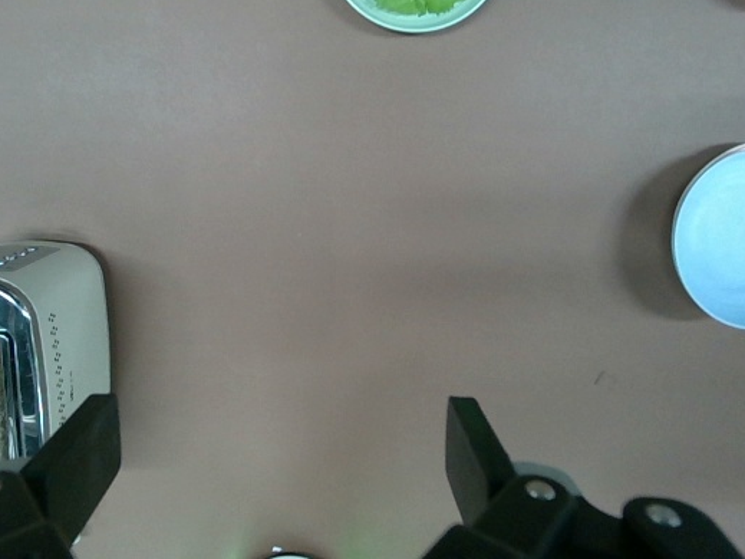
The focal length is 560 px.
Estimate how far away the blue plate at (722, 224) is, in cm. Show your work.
Real span ≈ 19.2 cm
Edge pixels: (722, 157), (722, 321)
Apparent span = 321 - 157 = 164 px
Depth = focal length * real span / apparent span = 560 * 19.2 / 164 = 65.6 cm
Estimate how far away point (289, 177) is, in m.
0.646
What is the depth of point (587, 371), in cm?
68.7
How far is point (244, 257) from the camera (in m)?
0.662
